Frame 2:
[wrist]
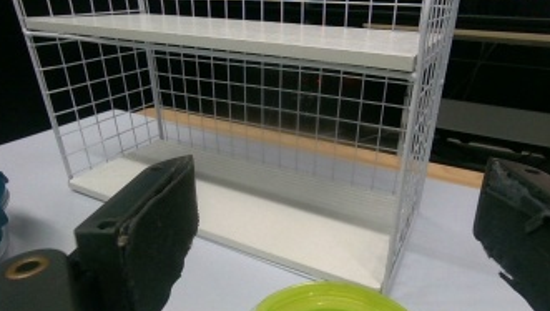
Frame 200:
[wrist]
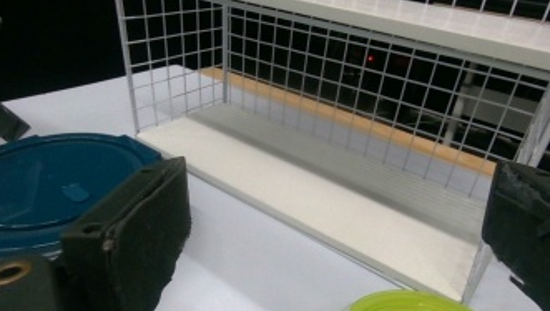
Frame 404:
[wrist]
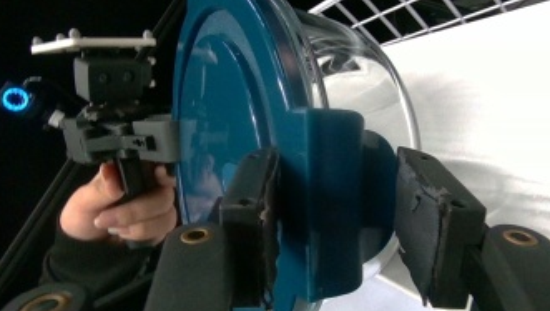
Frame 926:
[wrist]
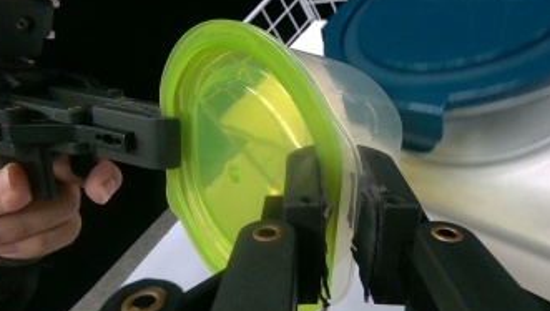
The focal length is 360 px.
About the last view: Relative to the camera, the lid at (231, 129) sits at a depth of 13.8 centimeters.
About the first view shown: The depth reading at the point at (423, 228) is 37.7 centimeters.
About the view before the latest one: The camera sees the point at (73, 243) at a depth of 32.6 centimeters.
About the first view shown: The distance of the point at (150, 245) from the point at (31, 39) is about 41.3 centimeters.
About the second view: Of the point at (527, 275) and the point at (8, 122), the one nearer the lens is the point at (527, 275).
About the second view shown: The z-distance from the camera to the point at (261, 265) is 30.1 centimeters.
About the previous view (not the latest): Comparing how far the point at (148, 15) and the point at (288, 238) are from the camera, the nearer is the point at (288, 238).
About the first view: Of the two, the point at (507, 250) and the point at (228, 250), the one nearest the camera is the point at (507, 250).
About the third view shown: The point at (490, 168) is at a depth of 34.9 centimeters.
